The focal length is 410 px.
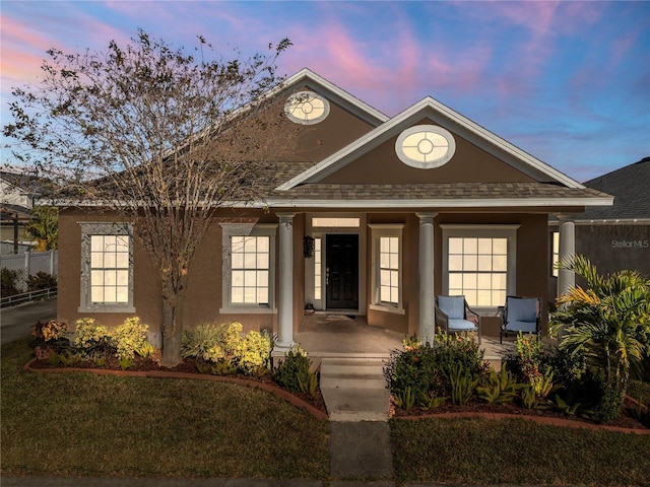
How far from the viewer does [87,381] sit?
771 centimetres

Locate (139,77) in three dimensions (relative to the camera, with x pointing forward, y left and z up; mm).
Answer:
(8055, 3613, 3237)

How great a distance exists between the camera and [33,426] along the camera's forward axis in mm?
6242

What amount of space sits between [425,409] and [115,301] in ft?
26.6

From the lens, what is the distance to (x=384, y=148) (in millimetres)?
9438

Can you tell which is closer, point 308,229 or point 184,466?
point 184,466

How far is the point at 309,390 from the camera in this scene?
7246 millimetres

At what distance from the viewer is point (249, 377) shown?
7.84m

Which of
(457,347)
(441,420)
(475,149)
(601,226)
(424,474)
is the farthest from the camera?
(601,226)

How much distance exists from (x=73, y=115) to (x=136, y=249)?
352cm

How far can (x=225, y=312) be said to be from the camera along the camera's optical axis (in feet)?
34.4

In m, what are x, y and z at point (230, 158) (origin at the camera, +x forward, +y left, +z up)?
(8.91, 2.05, 1.83)

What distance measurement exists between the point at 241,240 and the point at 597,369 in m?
8.10

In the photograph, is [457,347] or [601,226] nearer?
[457,347]

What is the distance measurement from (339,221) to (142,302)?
5740 mm

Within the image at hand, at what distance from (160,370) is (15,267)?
42.2ft

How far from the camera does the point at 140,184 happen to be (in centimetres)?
836

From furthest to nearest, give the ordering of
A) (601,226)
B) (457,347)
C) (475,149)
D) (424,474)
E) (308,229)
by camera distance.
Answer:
1. (601,226)
2. (308,229)
3. (475,149)
4. (457,347)
5. (424,474)

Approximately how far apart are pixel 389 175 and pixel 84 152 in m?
6.41

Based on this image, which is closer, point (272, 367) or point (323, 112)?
point (272, 367)

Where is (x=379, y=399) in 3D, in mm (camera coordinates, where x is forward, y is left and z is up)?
(7195, -946, -2715)

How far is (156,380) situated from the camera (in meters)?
7.80

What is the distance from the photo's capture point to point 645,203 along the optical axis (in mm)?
15367
